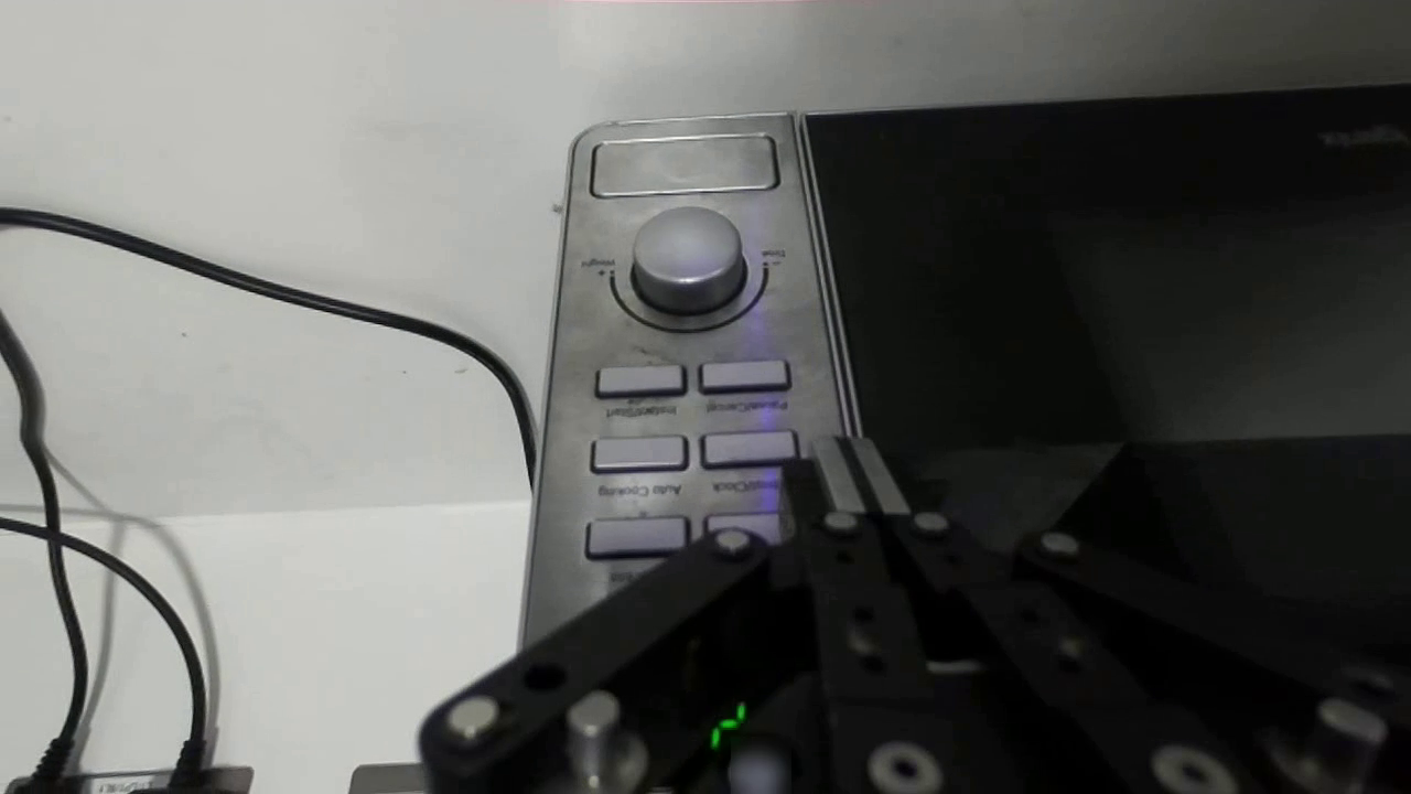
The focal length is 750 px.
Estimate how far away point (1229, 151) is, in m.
0.240
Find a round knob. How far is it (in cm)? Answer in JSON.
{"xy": [689, 260], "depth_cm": 20.5}
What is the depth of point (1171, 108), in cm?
25.2
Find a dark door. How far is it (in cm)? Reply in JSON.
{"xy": [993, 277], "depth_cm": 21.4}
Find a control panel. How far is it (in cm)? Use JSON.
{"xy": [682, 345], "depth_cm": 20.2}
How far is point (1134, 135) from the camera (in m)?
0.246
